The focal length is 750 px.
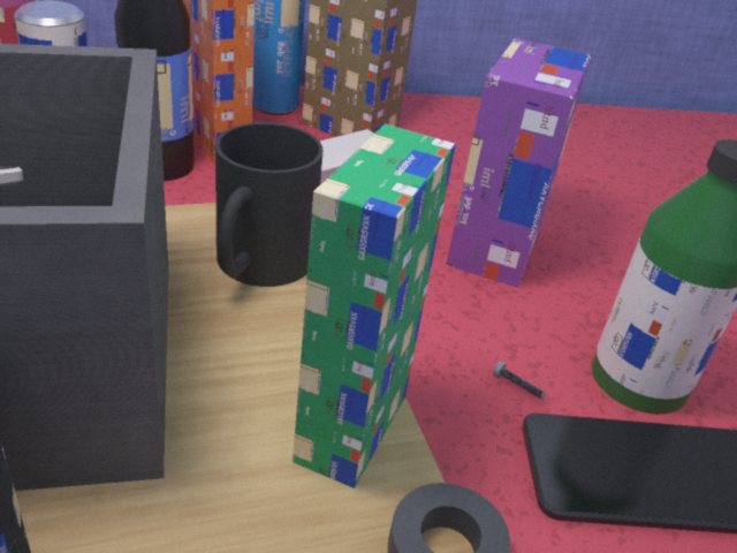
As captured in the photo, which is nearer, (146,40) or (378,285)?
(378,285)

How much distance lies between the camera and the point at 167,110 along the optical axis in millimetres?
636

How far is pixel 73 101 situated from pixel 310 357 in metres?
0.232

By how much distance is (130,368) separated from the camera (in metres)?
0.365

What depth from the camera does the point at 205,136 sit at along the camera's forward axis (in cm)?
71.4

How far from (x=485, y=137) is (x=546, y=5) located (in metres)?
0.414

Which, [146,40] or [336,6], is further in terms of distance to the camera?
[336,6]

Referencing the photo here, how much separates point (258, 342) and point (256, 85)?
1.226 feet

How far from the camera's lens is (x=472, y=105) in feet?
2.925

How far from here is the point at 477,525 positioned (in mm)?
396

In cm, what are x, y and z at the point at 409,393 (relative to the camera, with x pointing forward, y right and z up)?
(49.5, 2.7, -7.7)

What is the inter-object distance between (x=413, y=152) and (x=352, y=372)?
114 mm

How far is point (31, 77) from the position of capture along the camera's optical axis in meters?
0.455

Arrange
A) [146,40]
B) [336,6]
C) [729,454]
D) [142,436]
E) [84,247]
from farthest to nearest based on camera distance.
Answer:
[336,6], [146,40], [729,454], [142,436], [84,247]

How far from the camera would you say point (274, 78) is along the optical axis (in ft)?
2.561

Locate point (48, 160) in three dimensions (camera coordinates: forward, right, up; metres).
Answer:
(0.489, -0.209, 0.076)

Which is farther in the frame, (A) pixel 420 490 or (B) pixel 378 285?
(A) pixel 420 490

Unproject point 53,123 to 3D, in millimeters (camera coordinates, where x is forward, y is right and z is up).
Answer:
(475, -200, 97)

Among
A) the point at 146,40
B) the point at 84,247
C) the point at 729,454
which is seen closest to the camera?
the point at 84,247

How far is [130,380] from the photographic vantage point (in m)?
0.370

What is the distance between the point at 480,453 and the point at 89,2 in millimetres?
661

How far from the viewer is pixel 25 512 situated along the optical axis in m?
0.392

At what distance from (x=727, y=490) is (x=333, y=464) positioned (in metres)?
0.237
